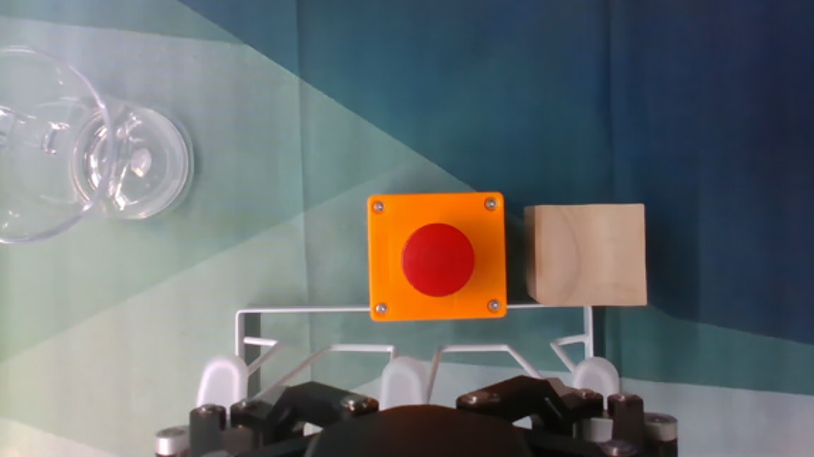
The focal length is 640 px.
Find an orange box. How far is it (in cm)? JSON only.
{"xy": [436, 258], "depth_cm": 34.2}
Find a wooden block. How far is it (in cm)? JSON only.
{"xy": [582, 253], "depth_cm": 37.4}
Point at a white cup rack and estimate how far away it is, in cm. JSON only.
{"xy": [337, 347], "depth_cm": 42.4}
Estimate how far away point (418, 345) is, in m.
0.428
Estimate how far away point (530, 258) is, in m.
0.400
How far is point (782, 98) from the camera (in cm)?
43.7
